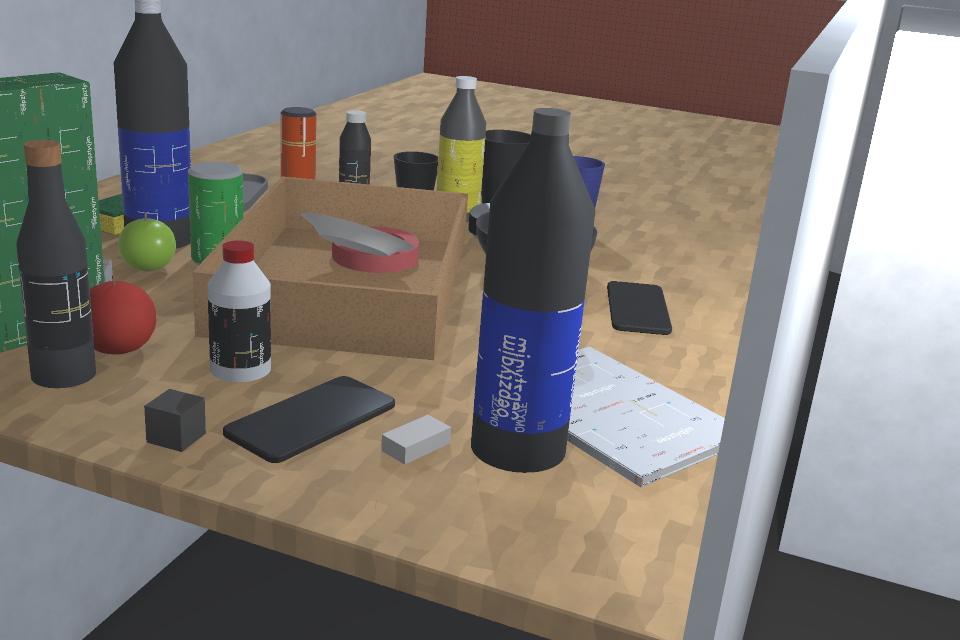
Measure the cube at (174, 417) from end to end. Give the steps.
Physical span ≈ 5.4 cm
Opposite edges: (173, 390), (176, 450)
Span in the image = √((176 − 173)² + (450 − 390)²) = 60 px
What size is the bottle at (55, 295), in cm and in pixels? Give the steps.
Physical span ≈ 23.5 cm
Opposite edges: (41, 140), (64, 387)
Span in the image = √((64 − 41)² + (387 − 140)²) = 248 px
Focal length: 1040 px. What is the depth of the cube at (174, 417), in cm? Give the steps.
Depth = focal length × physical span / span in the image = 1040 × 5.4 / 60 = 93.6 cm
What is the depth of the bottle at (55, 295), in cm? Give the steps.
Depth = focal length × physical span / span in the image = 1040 × 23.5 / 248 = 98.5 cm
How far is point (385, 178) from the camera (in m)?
1.74
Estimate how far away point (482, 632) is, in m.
1.91
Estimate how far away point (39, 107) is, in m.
1.01
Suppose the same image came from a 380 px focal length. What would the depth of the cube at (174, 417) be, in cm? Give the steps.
Depth = focal length × physical span / span in the image = 380 × 5.4 / 60 = 34.2 cm
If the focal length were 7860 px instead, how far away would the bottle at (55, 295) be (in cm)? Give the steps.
Depth = focal length × physical span / span in the image = 7860 × 23.5 / 248 = 744.8 cm
